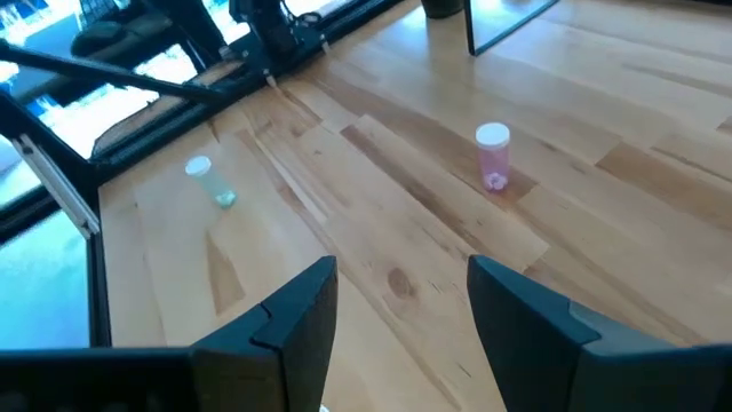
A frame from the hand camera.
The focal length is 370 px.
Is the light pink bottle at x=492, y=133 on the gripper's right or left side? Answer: right
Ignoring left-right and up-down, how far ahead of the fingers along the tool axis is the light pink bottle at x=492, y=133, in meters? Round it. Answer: ~0.20 m
